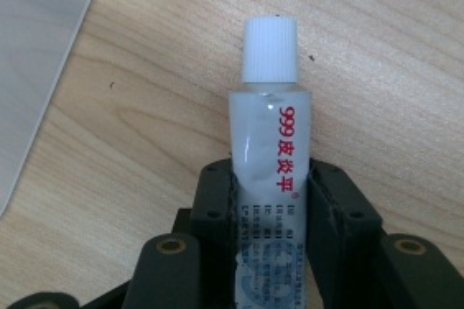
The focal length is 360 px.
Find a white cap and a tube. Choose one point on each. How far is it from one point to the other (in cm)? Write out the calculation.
White cap: pixel (270, 63), depth ≈ 7.8 cm
Tube: pixel (270, 104), depth ≈ 7.7 cm
Difference across the image ≈ 0.9 cm
Depth difference = 7.8 - 7.7 = 0.1 cm
Straight-line distance = √(difference across the image² + depth difference²) = √(0.9² + 0.1²) = 0.9 cm
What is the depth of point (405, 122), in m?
0.106
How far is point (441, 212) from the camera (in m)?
0.110
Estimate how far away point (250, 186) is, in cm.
8.0
